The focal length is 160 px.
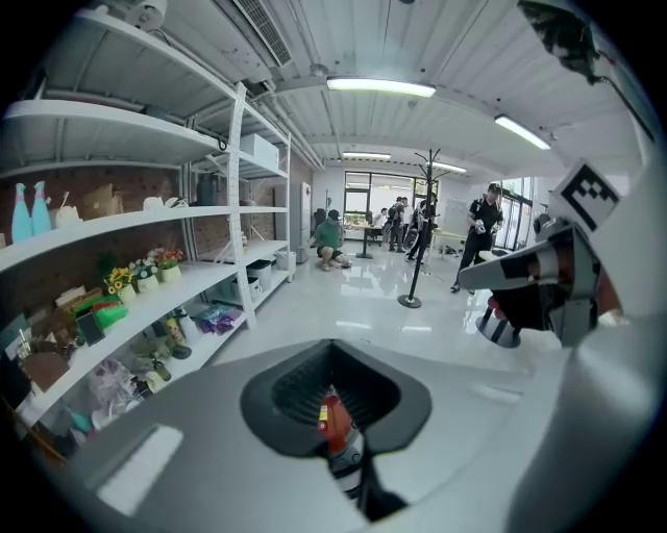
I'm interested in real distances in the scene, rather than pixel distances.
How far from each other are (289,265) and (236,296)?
862mm

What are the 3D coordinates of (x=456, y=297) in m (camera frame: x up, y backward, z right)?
(-0.385, -1.821, 1.702)

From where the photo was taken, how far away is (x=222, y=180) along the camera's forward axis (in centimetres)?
134.5

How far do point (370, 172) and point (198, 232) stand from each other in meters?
5.071

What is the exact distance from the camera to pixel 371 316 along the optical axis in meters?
1.456

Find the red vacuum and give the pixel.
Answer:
(330,416)

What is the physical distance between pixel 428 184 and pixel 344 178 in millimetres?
4119

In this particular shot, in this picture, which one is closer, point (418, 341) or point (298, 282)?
point (418, 341)

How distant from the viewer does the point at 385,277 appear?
2.424m

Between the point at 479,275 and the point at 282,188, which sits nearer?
the point at 479,275

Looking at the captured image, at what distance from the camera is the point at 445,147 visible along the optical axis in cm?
261.4

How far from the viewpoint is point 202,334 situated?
84.0cm

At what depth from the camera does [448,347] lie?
1034 millimetres

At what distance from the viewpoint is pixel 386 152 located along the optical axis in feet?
11.802

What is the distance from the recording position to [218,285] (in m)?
1.286

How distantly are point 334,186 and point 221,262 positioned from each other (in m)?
4.776

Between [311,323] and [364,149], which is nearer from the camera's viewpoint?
[311,323]

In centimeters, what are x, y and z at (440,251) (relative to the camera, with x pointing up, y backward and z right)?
(60.7, -471.6, 363.0)
